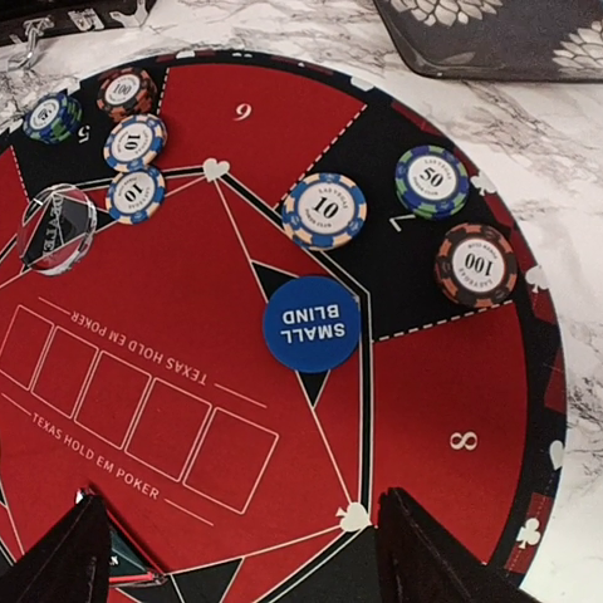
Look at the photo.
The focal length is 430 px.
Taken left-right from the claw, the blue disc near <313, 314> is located thirty-six millimetres right.
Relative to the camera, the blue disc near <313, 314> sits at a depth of two hundred eleven millimetres.
